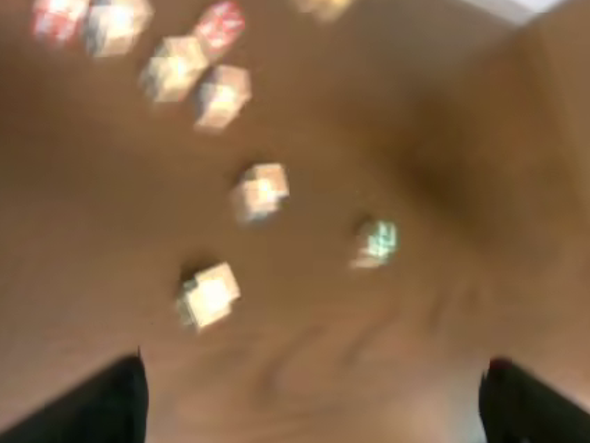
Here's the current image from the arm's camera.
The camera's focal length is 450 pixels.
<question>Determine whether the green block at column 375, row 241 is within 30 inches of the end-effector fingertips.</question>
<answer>Yes</answer>
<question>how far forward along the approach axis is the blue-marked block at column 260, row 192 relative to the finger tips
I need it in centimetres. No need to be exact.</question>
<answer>~32 centimetres</answer>
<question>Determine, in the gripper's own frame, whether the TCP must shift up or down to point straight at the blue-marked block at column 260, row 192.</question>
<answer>Down</answer>
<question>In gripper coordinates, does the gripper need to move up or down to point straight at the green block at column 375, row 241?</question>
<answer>Down</answer>
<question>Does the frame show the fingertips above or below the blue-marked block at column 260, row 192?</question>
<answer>Below</answer>
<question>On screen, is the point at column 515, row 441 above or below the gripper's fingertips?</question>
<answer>Below</answer>
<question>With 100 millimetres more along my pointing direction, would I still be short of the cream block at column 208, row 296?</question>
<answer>Yes</answer>
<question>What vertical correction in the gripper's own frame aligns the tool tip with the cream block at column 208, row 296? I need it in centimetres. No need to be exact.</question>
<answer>Down 14 centimetres</answer>
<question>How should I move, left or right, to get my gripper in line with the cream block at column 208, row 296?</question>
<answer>Left</answer>
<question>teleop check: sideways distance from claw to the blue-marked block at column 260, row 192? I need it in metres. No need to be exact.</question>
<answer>Left 0.05 metres</answer>
